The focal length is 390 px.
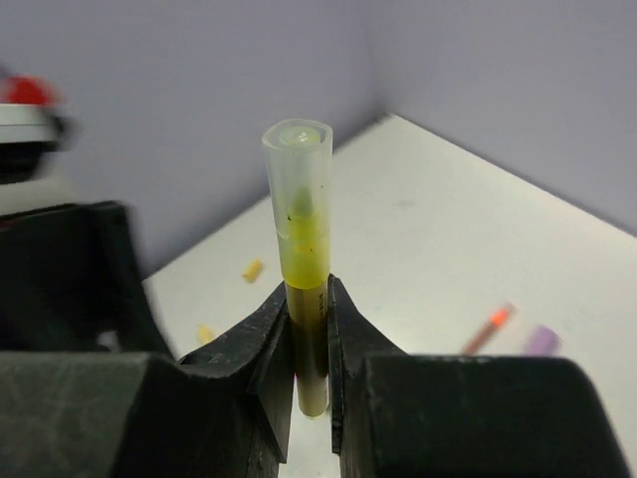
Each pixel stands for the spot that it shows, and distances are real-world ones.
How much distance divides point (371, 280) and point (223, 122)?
42.9cm

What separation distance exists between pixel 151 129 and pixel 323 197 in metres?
0.723

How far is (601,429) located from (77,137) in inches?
30.87

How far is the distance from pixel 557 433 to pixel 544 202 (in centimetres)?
69.5

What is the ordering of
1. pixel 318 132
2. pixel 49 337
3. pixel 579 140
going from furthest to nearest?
pixel 579 140 > pixel 49 337 > pixel 318 132

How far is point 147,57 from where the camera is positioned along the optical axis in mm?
647

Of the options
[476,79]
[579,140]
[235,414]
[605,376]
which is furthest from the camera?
[476,79]

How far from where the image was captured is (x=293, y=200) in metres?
0.085

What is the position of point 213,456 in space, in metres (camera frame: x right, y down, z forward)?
(-0.015, 0.030, 0.053)

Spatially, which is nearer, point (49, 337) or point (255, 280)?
point (49, 337)

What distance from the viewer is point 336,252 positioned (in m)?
0.701

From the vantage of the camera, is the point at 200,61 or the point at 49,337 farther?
the point at 200,61

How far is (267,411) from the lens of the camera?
0.075 meters

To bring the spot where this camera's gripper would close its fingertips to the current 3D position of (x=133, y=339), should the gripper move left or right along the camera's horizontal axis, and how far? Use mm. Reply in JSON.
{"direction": "left", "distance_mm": 114}

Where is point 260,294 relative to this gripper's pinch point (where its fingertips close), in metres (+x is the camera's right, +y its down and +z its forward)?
(-0.112, 0.083, 0.545)

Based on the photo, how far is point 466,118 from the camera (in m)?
0.719

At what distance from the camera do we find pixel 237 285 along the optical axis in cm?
72.5

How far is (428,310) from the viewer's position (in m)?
0.576

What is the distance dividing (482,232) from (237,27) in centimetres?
55.8

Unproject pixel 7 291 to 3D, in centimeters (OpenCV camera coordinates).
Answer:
(-16.2, 2.8, 19.7)

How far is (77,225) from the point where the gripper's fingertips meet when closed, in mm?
169

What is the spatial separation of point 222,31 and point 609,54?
1.921 feet

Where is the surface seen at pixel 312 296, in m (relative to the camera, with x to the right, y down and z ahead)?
(-0.004, 0.016, 0.107)

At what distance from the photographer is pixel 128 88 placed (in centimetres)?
65.5

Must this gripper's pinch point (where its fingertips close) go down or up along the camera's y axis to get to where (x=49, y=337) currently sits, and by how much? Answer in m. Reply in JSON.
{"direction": "down", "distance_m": 0.035}

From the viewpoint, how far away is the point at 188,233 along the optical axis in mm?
865

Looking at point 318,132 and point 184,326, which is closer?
point 318,132
